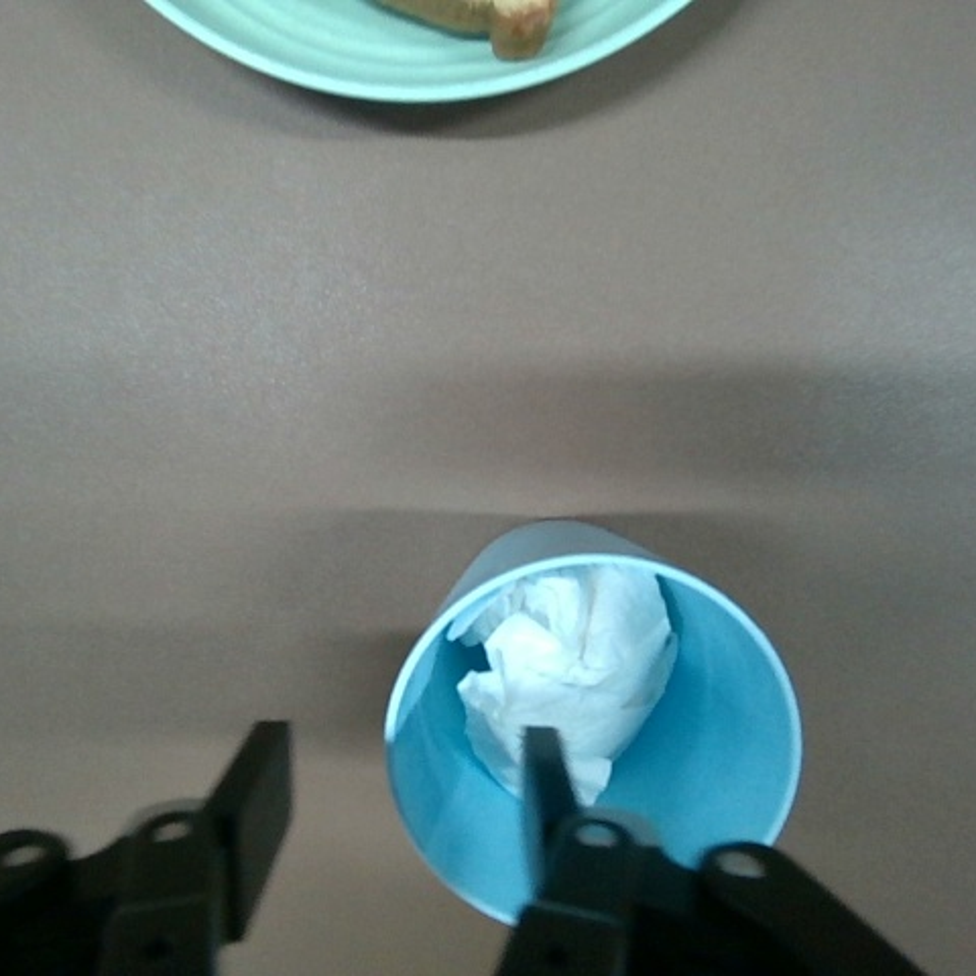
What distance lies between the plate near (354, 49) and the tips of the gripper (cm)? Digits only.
17.6
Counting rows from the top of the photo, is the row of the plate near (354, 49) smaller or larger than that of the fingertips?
smaller
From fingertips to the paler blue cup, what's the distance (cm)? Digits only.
6.7
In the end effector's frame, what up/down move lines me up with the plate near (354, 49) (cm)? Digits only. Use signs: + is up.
17.0
